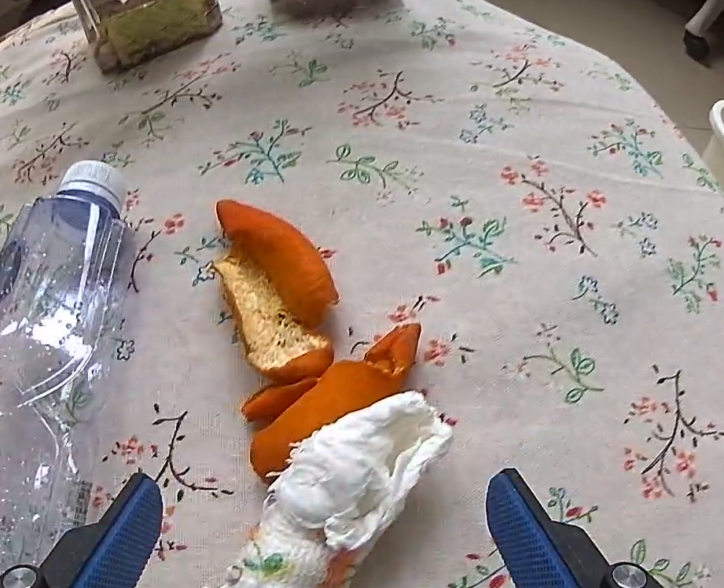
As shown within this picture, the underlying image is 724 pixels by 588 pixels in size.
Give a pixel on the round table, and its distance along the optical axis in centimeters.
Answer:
(531,243), 20.0 centimeters

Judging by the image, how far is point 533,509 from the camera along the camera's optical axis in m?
0.095

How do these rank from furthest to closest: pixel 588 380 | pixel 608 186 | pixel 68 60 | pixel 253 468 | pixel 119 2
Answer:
1. pixel 68 60
2. pixel 119 2
3. pixel 608 186
4. pixel 588 380
5. pixel 253 468

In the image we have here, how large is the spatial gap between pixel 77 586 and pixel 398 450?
9.1 centimetres

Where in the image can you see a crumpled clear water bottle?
[35, 369]

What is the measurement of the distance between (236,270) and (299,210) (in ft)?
0.137

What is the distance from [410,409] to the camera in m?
0.136

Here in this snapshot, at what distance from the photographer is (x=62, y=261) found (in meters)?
0.161

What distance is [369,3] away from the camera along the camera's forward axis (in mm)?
296

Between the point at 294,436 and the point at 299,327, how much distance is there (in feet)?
0.153

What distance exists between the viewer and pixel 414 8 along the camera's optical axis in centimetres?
30.0

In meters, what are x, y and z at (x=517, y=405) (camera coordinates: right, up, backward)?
(0.057, -0.039, -0.165)

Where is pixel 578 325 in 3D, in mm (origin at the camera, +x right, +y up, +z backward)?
(87, -10, -181)

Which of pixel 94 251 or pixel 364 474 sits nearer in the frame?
pixel 364 474

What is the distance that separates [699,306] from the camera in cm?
18.6

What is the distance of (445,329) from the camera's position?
18.0 centimetres

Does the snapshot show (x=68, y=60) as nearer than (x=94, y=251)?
No

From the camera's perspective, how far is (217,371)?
0.570 ft

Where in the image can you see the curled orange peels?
(287, 298)

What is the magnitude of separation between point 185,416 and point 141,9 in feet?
0.852

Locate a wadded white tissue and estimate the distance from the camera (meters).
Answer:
(334, 517), 0.118 meters
